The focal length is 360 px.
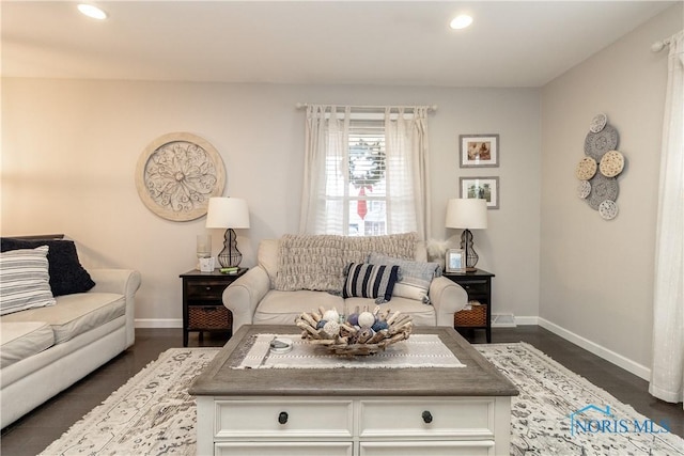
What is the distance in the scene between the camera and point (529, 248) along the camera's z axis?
3.97 metres

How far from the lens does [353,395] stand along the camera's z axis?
1389 millimetres

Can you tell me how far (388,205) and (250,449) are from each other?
2.81 metres

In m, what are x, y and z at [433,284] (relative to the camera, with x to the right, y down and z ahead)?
(0.74, 0.46, 2.90)

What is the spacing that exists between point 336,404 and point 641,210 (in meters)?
2.67

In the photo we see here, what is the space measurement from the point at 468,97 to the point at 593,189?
158 cm

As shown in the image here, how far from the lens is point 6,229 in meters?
3.77

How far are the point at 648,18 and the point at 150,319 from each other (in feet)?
16.7

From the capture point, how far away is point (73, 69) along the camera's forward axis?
3531mm

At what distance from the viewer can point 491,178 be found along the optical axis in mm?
3947

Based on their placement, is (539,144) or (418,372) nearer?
(418,372)

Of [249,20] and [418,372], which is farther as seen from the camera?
[249,20]

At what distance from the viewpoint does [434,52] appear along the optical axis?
311 cm

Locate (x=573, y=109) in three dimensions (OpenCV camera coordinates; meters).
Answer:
(2.19, -1.12, 3.38)

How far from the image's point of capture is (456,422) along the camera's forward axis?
141 centimetres

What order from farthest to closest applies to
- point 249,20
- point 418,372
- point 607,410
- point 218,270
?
1. point 218,270
2. point 249,20
3. point 607,410
4. point 418,372

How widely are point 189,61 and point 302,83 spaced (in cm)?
113

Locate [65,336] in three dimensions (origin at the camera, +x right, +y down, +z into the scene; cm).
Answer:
(-179, 70, 231)

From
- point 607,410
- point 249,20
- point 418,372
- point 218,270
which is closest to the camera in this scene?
point 418,372

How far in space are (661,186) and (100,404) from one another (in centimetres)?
379

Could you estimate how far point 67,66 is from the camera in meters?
3.45

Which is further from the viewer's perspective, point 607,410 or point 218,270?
point 218,270

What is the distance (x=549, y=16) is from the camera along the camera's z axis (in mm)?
2533
